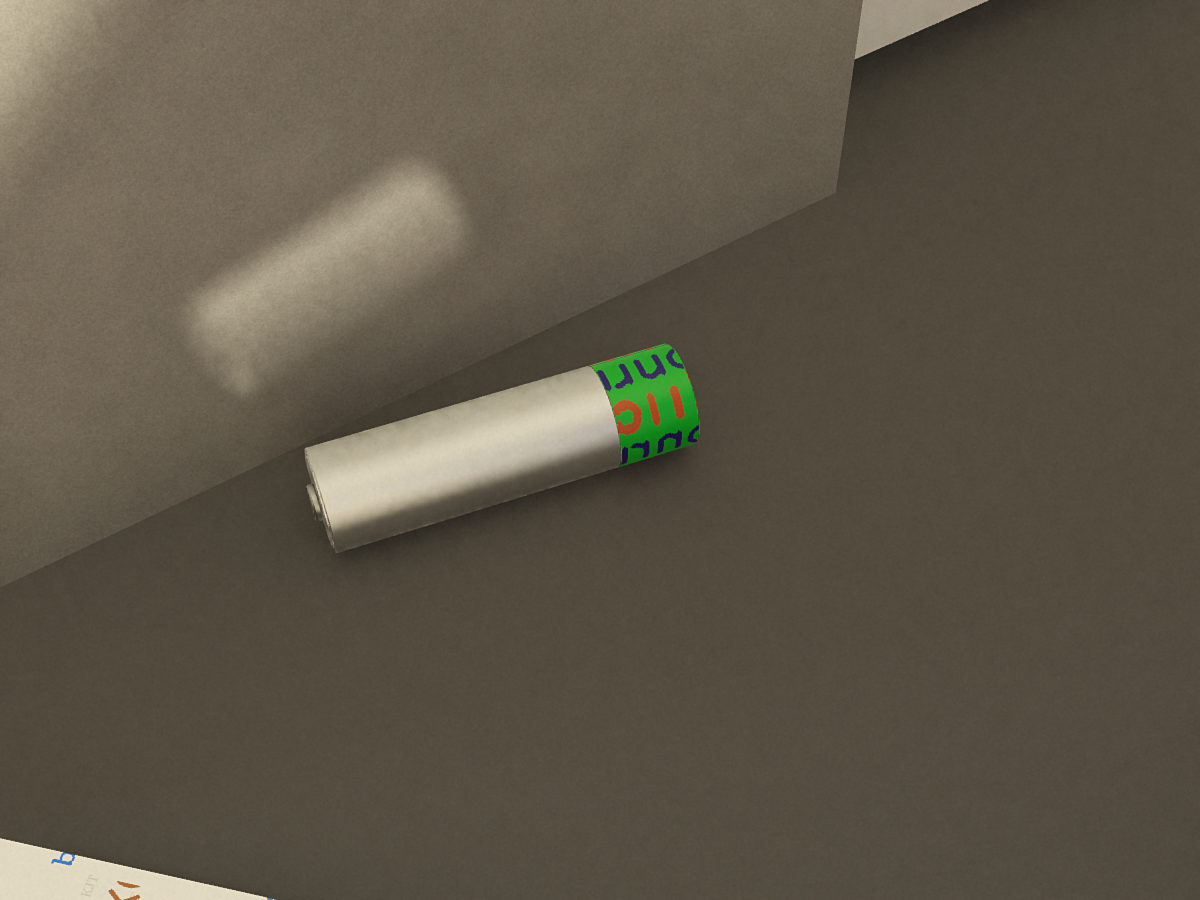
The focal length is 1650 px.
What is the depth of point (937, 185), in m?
0.33
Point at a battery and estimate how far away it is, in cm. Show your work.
Position in the image: (501, 446)
Endpoints: (311, 503), (692, 389)
Apparent size = √((692 - 311)² + (503 - 389)²) = 398 px
Physical size ≈ 6.6 cm
Depth = focal length × physical size / apparent size = 1650 × 6.6 / 398 = 27.4 cm
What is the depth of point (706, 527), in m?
0.28
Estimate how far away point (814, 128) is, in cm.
31.2
